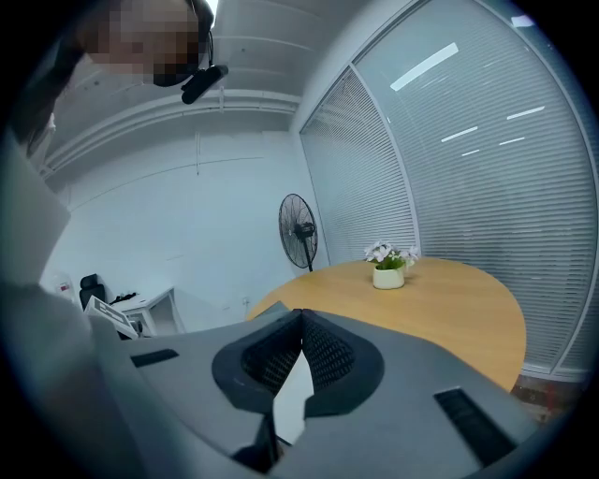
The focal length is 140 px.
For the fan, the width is 0.39 metres.
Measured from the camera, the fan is 1.45 metres away.
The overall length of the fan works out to 0.81 metres.
